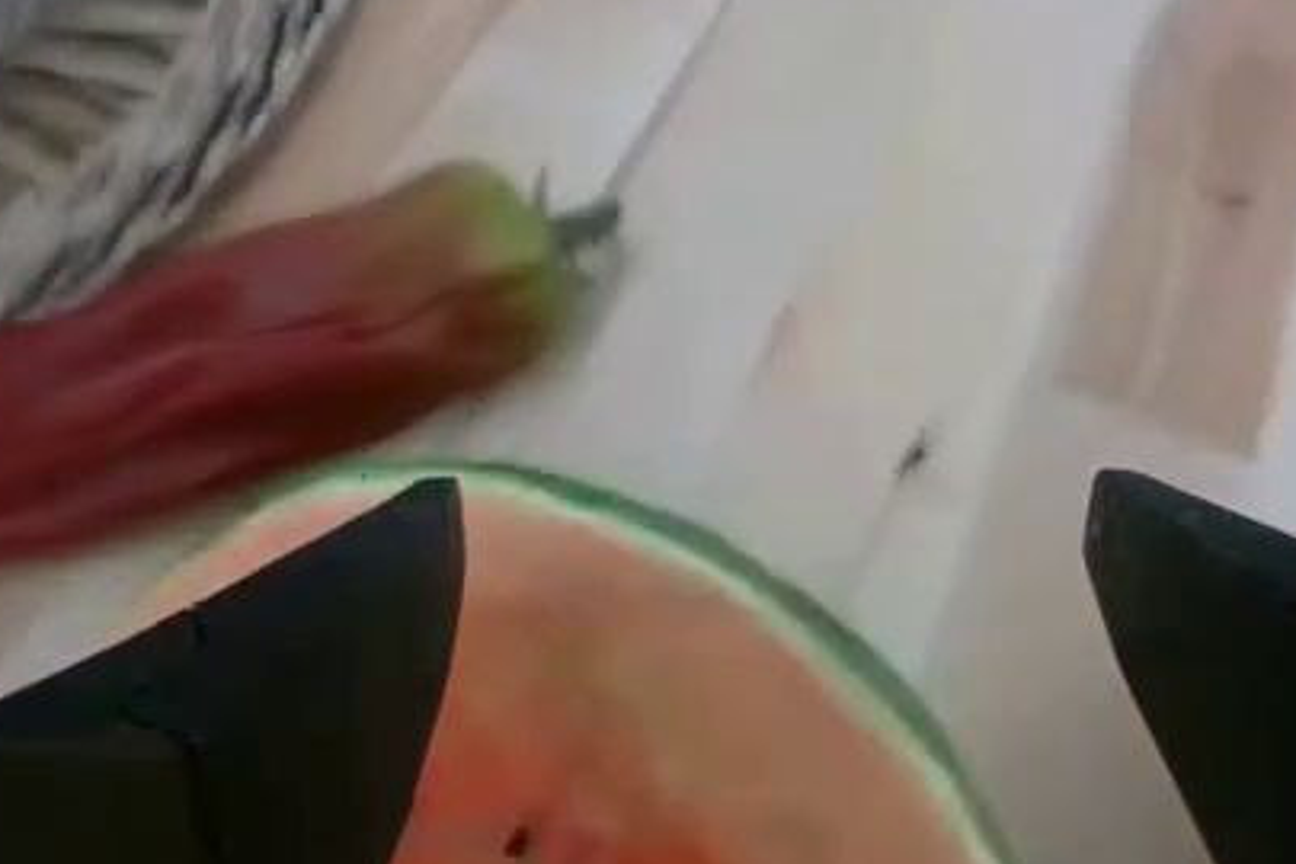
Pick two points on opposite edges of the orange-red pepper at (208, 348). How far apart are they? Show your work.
Real size ≈ 3.9 cm
Edge pixels: (176, 257), (254, 477)
Size in pixels = √((254 − 176)² + (477 − 257)²) = 233 px
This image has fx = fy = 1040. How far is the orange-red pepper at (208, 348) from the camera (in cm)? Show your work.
Distance = focal length × real size / size in pixels = 1040 × 3.9 / 233 = 17.4 cm
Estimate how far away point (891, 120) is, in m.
0.219
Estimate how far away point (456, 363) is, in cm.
17.4
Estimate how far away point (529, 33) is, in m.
0.230
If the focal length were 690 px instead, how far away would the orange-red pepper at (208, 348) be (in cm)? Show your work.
Distance = focal length × real size / size in pixels = 690 × 3.9 / 233 = 11.5 cm
